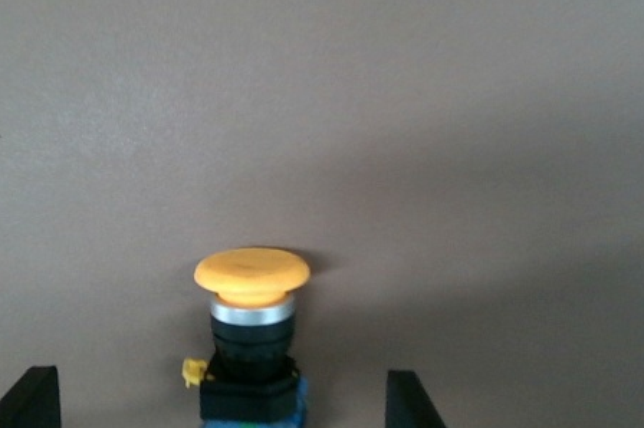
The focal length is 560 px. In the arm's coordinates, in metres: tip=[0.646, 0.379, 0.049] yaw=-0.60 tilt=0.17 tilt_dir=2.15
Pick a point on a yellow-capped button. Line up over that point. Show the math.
Yellow-capped button: pixel (250, 277)
Spot straight below the gripper: (243, 353)
Gap right in the image ≈ 0.003 m
Gap up in the image ≈ 0.026 m
Image right, in the arm's axes = (cos(yaw), sin(yaw)) = (cos(-0.60), sin(-0.60)) = (0.825, -0.565)
Image up, in the arm's axes = (-sin(yaw), cos(yaw)) = (0.565, 0.825)
Move = gap right * image right + gap up * image up = 0.003 * (0.825, -0.565) + 0.026 * (0.565, 0.825) = (0.017, 0.020) m
Goal = tip + move = (0.646, 0.379) + (0.017, 0.020) = (0.663, 0.399) m
Distance to move = sqrt(0.017^2 + 0.020^2) = 0.026 m
Already lined up (within 0.02 m)? 0.026 >= 0.02, so no
